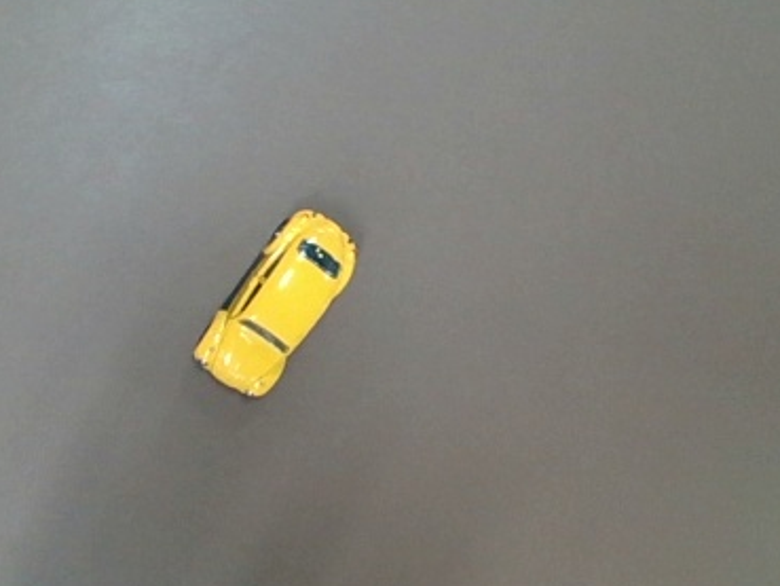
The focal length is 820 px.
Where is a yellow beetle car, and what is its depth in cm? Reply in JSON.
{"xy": [299, 271], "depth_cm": 44.2}
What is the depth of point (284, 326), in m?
0.45
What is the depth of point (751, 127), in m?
0.50
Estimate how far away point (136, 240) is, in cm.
44.9
